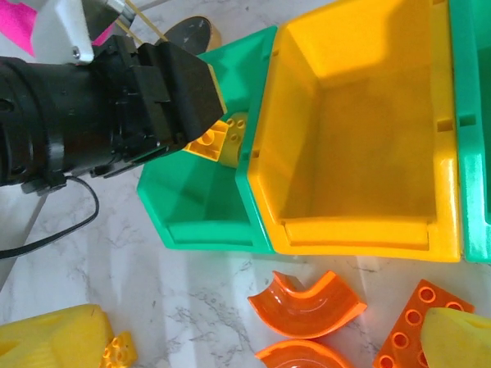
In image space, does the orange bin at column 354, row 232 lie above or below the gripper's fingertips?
above

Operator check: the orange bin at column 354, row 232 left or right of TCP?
right

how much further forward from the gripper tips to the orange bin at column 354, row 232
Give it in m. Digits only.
0.111

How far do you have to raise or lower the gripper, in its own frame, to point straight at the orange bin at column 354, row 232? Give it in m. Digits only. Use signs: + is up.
-0.034

